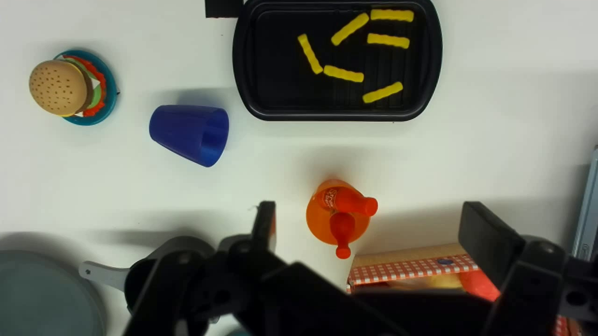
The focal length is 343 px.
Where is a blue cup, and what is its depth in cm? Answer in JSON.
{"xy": [183, 130], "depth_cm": 41.2}
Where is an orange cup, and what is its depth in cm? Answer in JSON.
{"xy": [319, 224], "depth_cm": 42.5}
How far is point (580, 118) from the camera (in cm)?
45.8
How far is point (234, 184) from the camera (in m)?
0.49
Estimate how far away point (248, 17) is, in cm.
42.2
